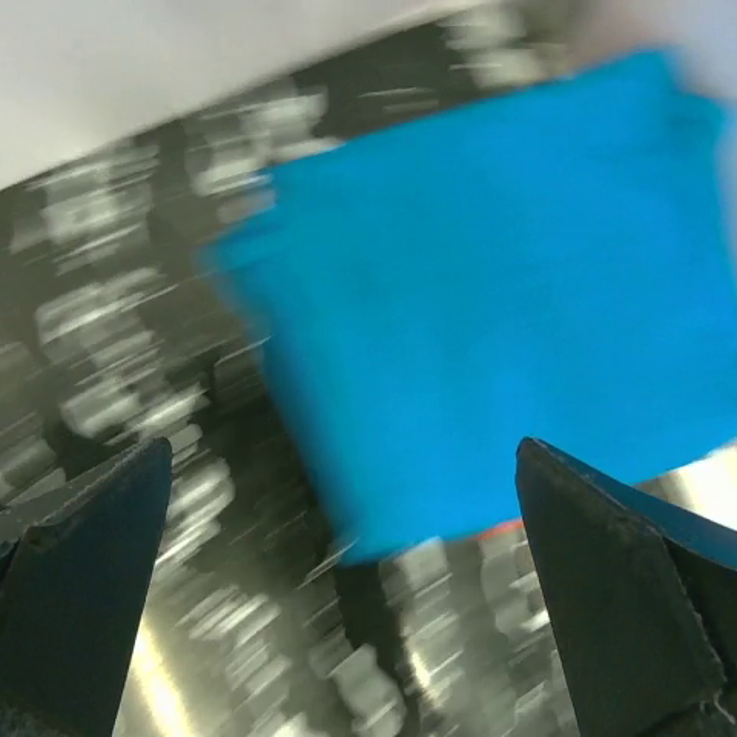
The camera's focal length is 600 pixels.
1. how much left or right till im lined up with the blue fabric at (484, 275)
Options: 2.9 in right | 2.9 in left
2.9 in right
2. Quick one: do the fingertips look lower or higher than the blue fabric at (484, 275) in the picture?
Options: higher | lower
lower
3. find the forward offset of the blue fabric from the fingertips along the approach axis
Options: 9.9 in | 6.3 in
6.3 in
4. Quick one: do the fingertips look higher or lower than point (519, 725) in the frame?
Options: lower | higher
higher
